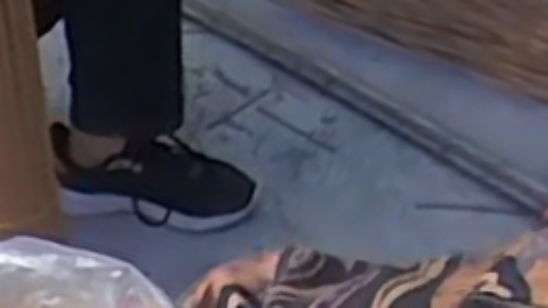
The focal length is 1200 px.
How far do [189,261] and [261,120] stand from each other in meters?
0.229

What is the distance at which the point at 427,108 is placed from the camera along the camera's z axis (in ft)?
4.711

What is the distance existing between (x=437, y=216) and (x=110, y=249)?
1.174 ft

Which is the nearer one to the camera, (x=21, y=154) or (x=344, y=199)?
(x=21, y=154)

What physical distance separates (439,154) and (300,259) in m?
1.040

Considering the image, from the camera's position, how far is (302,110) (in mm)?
1460

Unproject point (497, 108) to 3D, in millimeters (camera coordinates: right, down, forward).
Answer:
(268, -54, 1433)

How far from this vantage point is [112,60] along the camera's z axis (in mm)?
1251

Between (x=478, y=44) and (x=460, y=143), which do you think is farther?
(x=478, y=44)

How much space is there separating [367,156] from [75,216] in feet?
1.120

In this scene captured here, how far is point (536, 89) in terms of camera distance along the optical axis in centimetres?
146.6

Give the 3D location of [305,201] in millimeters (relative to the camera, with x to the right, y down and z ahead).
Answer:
(35, 53, 1339)

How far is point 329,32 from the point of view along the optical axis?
1566mm

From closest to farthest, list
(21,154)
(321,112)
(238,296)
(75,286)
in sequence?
(238,296) → (75,286) → (21,154) → (321,112)

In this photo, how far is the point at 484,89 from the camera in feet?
4.806

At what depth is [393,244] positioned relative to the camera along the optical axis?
132.5 centimetres

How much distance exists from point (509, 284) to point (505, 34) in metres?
1.307

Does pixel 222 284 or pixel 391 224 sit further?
pixel 391 224

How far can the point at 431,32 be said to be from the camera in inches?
61.24

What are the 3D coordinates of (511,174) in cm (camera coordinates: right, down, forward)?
(26.5, 2.3, 133.7)

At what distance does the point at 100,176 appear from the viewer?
128.4 cm

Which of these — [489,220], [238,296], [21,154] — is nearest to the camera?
[238,296]

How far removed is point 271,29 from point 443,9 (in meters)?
0.233
